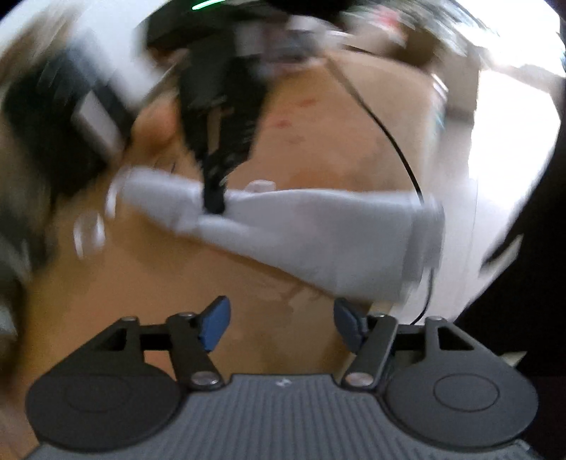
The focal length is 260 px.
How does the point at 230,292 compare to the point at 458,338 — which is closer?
the point at 458,338

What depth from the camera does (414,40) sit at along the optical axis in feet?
1.963

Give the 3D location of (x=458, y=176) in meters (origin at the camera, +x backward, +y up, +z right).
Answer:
(-1.071, 0.297, 0.884)

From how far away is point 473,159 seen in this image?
110.2 centimetres

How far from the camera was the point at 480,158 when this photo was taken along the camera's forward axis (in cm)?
109.2

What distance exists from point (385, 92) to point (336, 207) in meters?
0.261

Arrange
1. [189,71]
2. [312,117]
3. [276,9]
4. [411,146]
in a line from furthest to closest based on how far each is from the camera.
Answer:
[312,117], [411,146], [189,71], [276,9]

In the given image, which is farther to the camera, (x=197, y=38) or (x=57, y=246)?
(x=57, y=246)

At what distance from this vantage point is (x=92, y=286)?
0.251m

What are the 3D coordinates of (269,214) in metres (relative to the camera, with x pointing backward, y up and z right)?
(-0.198, 0.016, -0.009)

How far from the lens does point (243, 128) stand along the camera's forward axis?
184 mm

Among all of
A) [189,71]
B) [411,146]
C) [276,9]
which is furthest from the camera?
[411,146]

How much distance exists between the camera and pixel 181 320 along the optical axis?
92mm

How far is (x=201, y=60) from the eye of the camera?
0.170 m

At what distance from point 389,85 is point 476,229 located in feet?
2.985

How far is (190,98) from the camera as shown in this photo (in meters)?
0.193

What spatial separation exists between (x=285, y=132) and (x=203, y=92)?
140 mm

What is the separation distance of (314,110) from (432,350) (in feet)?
1.062

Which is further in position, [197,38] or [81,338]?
[81,338]

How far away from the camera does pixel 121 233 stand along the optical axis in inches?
11.38

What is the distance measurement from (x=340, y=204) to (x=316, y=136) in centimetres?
15.4

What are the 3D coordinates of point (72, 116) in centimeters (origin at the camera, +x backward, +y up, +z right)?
(-31.0, 20.6, -36.0)

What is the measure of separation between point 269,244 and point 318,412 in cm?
15.4
